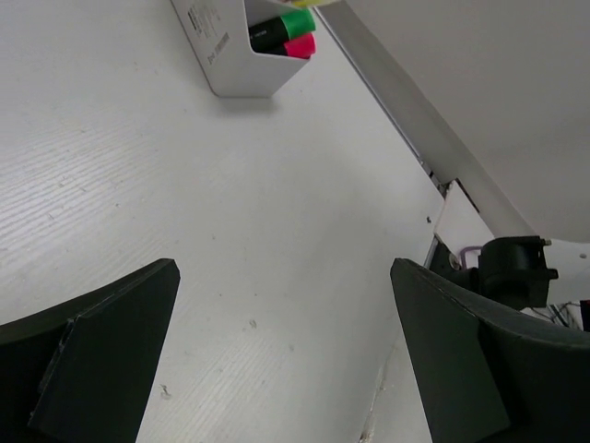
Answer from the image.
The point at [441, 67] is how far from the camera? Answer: From the viewpoint of this photo, the point at [441, 67] is 63.8 cm away.
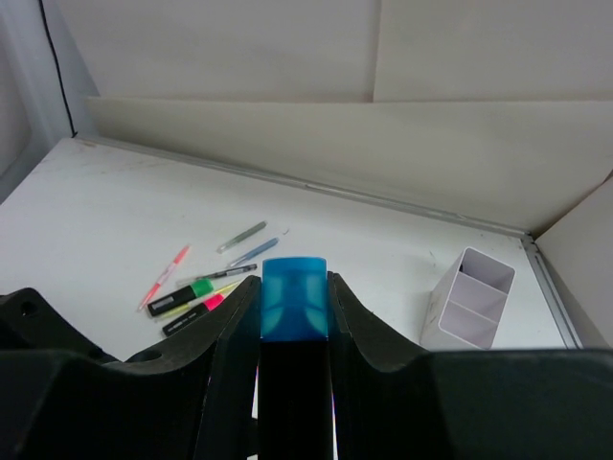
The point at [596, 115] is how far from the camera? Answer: From the viewpoint of this photo, the point at [596, 115] is 73.5 cm away.
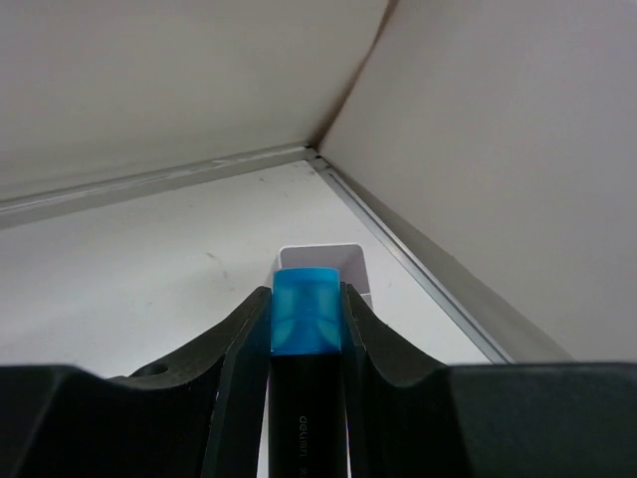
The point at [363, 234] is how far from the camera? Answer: From the viewpoint of this photo, the point at [363, 234] is 63.4 cm away.
